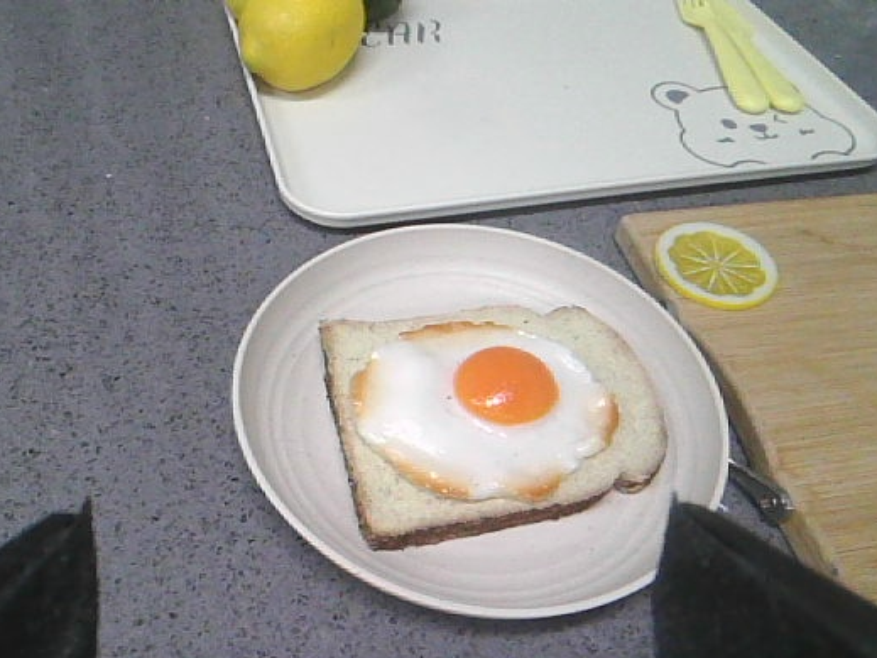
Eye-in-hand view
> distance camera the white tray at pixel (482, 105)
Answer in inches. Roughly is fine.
20 in
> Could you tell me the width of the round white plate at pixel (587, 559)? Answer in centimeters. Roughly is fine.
19 cm
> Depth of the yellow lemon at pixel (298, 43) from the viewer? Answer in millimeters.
475 mm
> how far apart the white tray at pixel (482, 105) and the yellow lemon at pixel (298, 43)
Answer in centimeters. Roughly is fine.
12 cm
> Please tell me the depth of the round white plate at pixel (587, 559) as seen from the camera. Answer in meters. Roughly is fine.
0.31 m
